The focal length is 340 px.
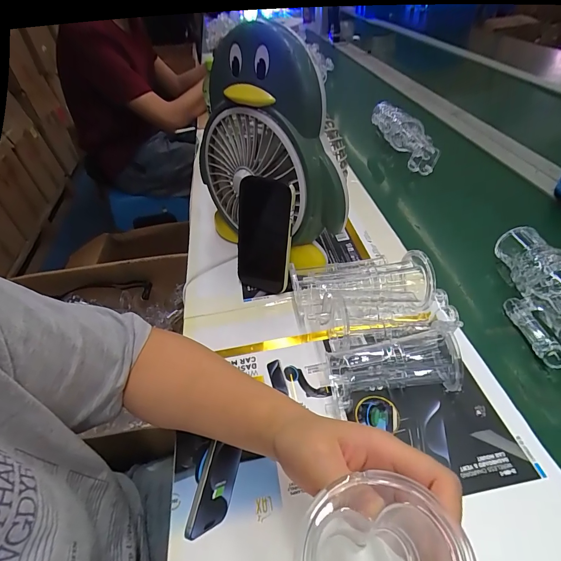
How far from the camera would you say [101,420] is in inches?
13.27

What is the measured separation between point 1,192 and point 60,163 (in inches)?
31.85

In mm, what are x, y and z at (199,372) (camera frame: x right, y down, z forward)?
(-74, 84, 315)

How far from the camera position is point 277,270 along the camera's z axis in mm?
577

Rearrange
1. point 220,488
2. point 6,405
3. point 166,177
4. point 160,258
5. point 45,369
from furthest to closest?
point 166,177 → point 160,258 → point 220,488 → point 45,369 → point 6,405

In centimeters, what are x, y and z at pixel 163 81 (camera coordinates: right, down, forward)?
(-45.6, -78.0, 134.5)

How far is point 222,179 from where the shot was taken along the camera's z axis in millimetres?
516

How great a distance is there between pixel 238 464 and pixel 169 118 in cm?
103.6

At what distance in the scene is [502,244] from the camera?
482 mm

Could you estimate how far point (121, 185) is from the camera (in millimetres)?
1307

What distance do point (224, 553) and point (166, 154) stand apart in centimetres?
123.6

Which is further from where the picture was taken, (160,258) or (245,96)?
(160,258)

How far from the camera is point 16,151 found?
6.322 feet

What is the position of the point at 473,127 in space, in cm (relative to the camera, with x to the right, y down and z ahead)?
(45.5, -36.1, 81.2)

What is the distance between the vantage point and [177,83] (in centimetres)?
134.1

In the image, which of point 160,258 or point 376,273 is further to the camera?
point 160,258

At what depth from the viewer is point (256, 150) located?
458mm

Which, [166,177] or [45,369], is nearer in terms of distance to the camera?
[45,369]

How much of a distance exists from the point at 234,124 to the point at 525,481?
48.2cm

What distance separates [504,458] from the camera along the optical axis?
30.3 cm

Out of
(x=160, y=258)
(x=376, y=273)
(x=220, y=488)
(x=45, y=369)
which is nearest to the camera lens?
(x=45, y=369)

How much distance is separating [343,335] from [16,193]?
199.1cm
